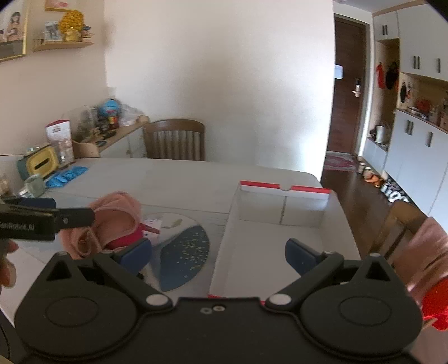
Along the viewing direction, how far away is point <312, 115>?
A) 1993 mm
B) 1239 mm
B)
Depth of the blue speckled round mat at <185, 258> from the viewer?
A) 261 mm
B) 411 mm
B)
From the camera's point of view, is point <386, 161> more than 1000 mm away?
A) No
B) Yes
B)
How far does the camera sit from point <98, 111>?
A) 1258 mm
B) 2575 mm
A)
Range to point <63, 173>?
A) 722 mm
B) 1162 mm
C) 448 mm
A)
Give me the range from the camera to point <70, 296>.
A) 24 mm
B) 17 mm
C) 47 mm
D) 34 mm
C)
Is point <139, 100> less than 500 mm away from where the picture was taken?
A) Yes
B) No
B)
Taking depth into account, what's the distance between the blue speckled round mat at <185, 258> and point <70, 296>?
A) 181 mm
B) 378 mm
C) 86 mm
D) 41 mm
B)
